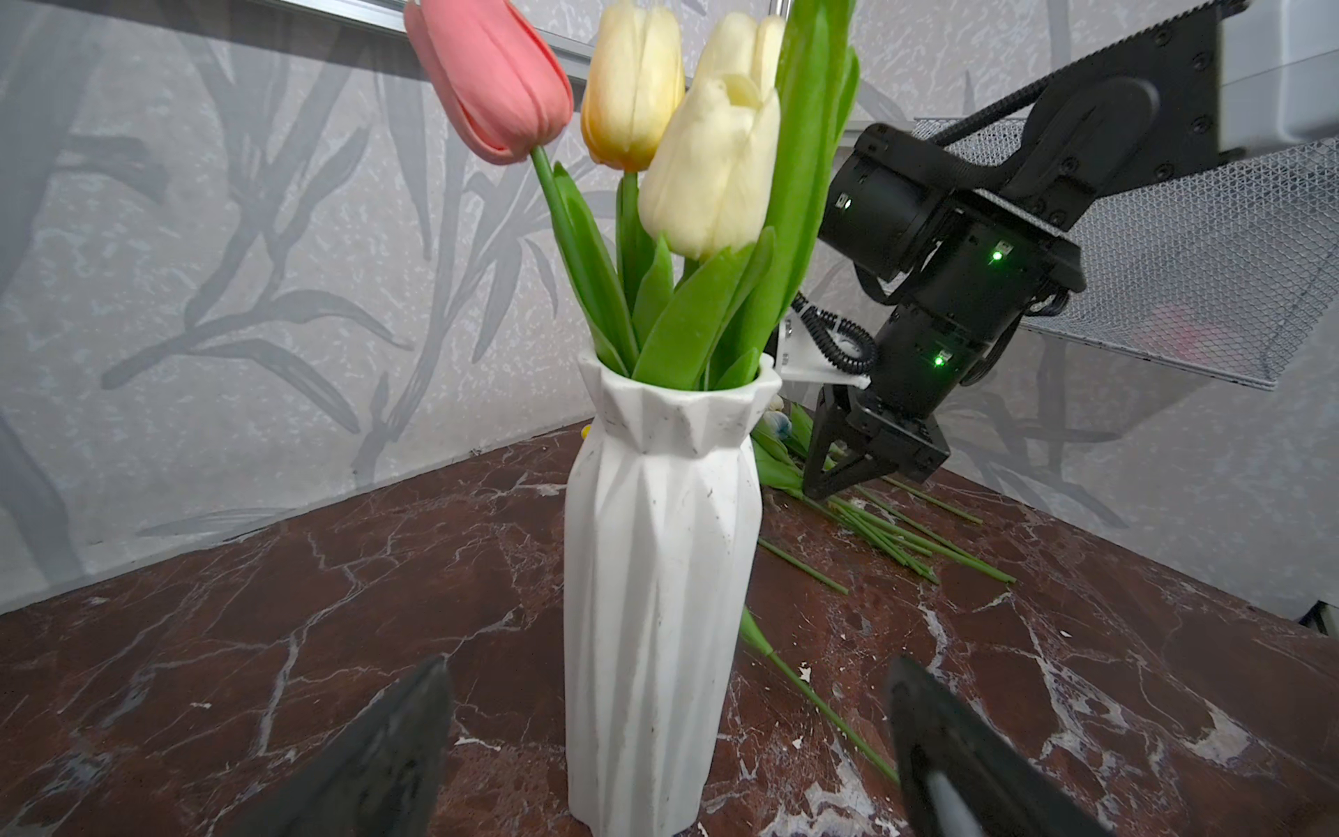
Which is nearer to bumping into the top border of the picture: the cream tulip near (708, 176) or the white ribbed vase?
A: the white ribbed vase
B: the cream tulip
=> B: the cream tulip
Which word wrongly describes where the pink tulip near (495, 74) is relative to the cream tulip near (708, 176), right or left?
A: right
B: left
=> A: right
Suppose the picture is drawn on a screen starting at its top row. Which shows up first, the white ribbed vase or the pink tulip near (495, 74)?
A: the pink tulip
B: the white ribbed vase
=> A: the pink tulip
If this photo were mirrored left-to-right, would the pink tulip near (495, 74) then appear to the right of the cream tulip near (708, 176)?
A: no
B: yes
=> B: yes
